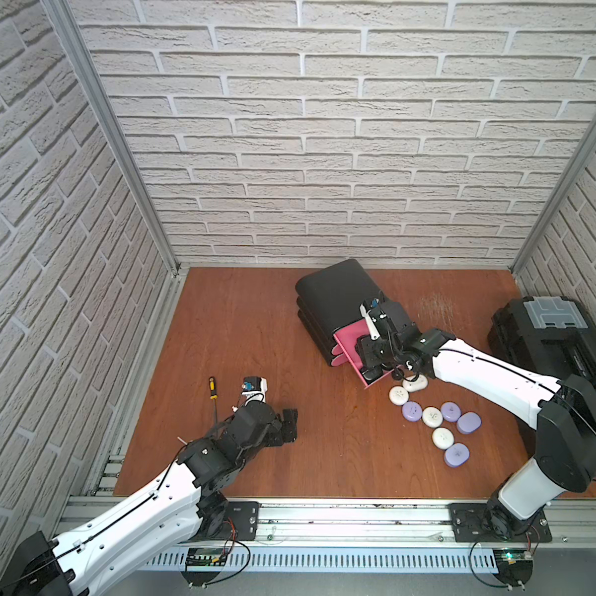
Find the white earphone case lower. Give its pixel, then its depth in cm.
(442, 438), 85.3 cm
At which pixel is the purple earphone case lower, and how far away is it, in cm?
(456, 454), 82.6 cm
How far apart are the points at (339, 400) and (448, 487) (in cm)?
31.5
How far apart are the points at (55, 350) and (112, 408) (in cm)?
27.7
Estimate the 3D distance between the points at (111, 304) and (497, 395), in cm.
90.1
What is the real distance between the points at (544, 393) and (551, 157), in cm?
76.9
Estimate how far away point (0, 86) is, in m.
0.59
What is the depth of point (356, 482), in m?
0.81
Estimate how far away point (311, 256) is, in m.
1.24
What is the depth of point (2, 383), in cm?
60.6
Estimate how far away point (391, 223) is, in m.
1.14
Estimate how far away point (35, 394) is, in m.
0.68
